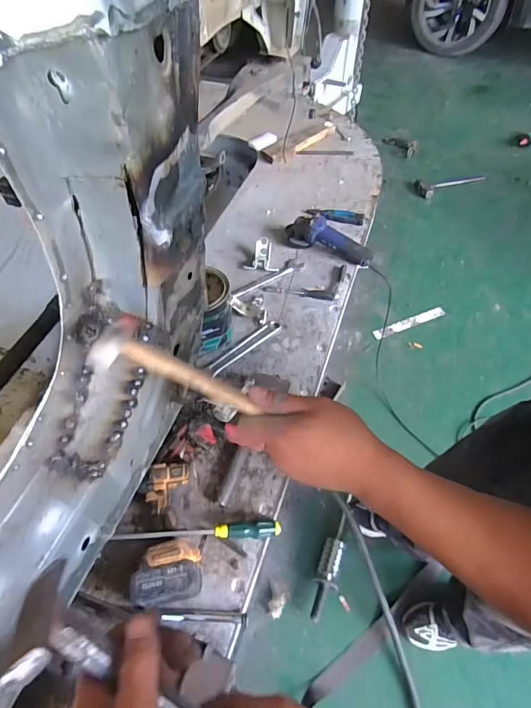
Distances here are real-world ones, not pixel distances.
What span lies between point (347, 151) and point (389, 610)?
66.53 inches

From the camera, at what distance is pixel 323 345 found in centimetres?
114.3

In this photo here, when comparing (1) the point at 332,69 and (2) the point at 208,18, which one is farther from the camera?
(1) the point at 332,69

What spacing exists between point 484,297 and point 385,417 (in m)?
0.865

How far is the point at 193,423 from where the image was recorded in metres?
0.890

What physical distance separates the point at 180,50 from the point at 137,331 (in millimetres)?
261

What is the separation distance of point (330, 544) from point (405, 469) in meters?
1.026

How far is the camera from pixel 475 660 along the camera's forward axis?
112.8 centimetres

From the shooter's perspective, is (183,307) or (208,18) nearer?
(183,307)

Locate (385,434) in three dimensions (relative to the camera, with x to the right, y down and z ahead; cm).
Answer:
(46.4, 31.2, 163.1)

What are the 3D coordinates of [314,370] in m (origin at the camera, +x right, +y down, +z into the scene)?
(0.126, 0.042, 1.084)

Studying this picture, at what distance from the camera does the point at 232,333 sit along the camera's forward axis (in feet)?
3.777

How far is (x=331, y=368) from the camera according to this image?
5.665 feet

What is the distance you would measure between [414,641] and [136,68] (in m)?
1.404

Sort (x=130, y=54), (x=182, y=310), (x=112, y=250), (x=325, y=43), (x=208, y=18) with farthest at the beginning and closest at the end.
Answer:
(x=325, y=43), (x=208, y=18), (x=182, y=310), (x=112, y=250), (x=130, y=54)

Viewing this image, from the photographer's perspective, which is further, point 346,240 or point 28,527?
point 346,240

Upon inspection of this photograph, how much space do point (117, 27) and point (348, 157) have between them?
5.458ft

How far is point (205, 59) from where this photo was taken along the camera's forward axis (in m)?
1.201

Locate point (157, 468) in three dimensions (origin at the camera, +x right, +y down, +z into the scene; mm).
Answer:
(-218, 231, 849)

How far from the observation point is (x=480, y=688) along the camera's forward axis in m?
1.107

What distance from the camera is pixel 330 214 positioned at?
1495 mm

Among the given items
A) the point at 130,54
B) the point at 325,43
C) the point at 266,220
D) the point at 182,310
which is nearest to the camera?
the point at 130,54

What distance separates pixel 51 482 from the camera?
17.22 inches
